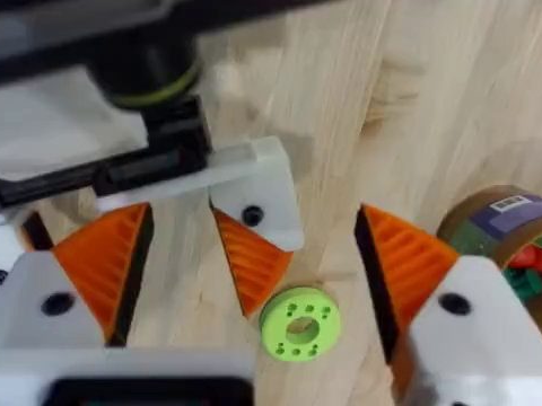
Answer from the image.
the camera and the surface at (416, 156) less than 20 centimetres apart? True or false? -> false
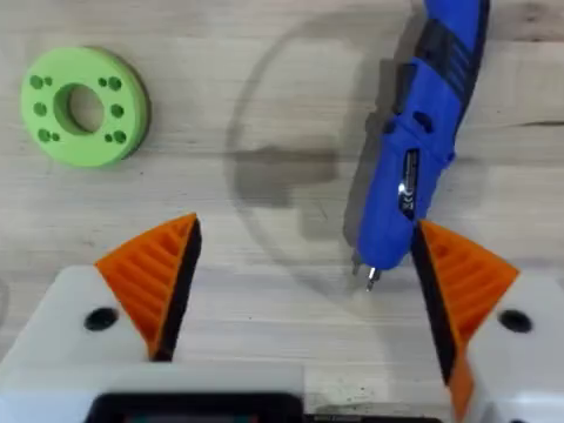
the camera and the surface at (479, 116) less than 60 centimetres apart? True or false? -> true
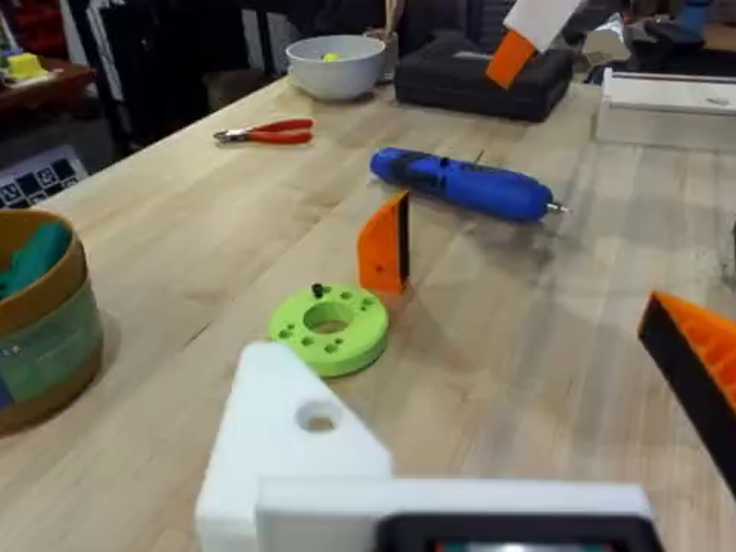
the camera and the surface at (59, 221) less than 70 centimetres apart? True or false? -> true
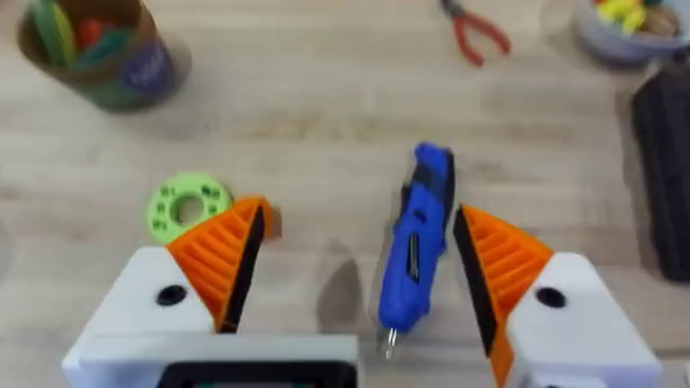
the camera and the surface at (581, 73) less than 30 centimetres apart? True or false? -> false
